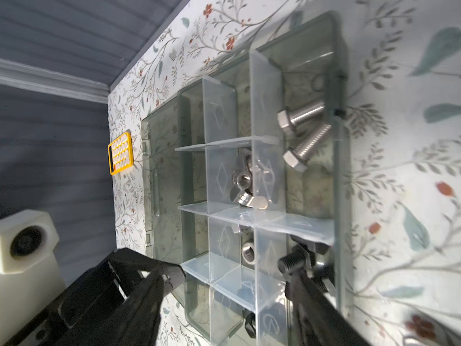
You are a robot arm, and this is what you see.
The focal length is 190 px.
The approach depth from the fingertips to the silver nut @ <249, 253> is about four inches.
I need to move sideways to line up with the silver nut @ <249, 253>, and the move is one inch to the right.
